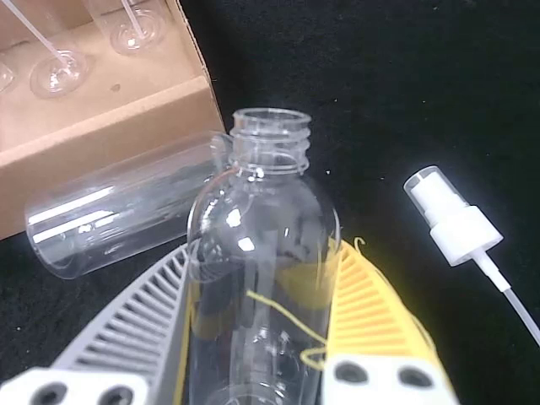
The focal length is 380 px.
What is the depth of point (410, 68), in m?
0.230
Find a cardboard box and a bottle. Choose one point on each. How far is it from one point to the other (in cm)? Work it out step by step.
Cardboard box: at (141, 101), depth ≈ 14.2 cm
Bottle: at (263, 227), depth ≈ 9.5 cm
Offset in the image plane ≈ 6.2 cm
Depth offset = 14.2 − 9.5 = 4.7 cm
Distance = √(offset in the image plane² + depth offset²) = √(6.2² + 4.7²) = 7.8 cm
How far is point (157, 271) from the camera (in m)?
0.110
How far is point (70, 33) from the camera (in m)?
0.242
